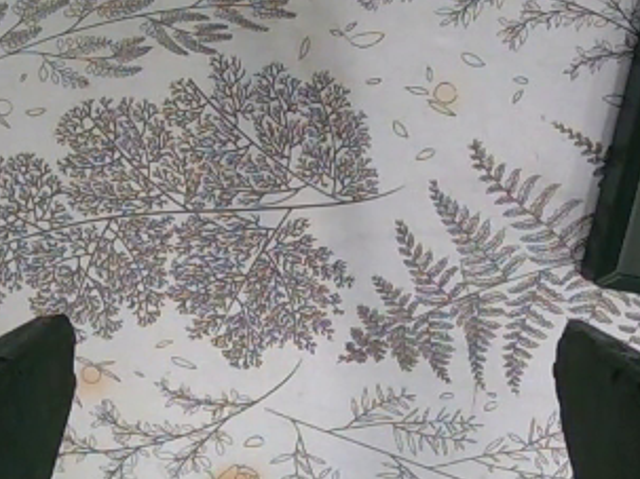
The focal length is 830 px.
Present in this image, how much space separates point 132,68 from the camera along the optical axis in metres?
0.273

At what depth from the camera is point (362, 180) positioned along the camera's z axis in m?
0.283

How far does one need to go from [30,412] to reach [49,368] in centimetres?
1.1

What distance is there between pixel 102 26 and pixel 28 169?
5.5 cm

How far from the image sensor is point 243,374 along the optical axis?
29.5 centimetres

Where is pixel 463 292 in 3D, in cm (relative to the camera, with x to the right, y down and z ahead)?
(5.1, 1.9, 29.2)

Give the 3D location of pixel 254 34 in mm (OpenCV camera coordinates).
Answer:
(-22, -68, 272)

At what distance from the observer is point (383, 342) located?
0.294 m

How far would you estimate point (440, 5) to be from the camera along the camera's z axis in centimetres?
27.2

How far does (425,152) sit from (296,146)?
0.144 ft

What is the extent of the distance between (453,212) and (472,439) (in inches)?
3.36

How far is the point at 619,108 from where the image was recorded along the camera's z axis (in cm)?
28.1

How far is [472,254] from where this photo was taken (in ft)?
0.949

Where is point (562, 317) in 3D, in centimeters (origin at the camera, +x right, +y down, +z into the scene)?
(8.7, 2.8, 29.5)

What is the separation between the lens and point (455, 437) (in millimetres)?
302

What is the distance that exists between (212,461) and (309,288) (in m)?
0.074

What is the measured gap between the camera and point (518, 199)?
0.938 ft

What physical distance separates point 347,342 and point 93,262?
3.66 inches
